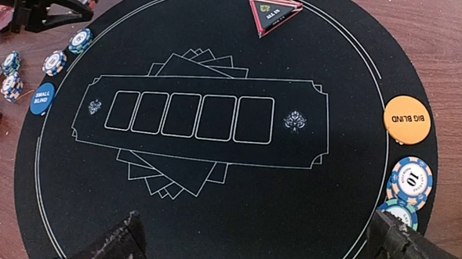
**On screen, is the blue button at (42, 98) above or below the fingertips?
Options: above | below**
above

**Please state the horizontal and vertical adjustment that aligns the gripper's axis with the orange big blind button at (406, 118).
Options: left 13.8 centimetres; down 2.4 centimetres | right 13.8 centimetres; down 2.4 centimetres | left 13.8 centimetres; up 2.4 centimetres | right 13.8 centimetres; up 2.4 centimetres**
right 13.8 centimetres; down 2.4 centimetres

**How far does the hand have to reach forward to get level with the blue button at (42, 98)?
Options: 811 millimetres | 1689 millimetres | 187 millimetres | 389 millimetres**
187 millimetres

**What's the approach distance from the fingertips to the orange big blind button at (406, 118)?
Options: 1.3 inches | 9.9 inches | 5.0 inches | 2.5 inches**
5.0 inches

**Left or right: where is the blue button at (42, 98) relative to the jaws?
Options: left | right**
left

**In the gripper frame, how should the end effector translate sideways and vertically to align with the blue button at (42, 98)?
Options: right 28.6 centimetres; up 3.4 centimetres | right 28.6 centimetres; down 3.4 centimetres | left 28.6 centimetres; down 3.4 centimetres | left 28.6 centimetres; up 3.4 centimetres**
left 28.6 centimetres; down 3.4 centimetres

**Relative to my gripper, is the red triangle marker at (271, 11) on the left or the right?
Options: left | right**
right

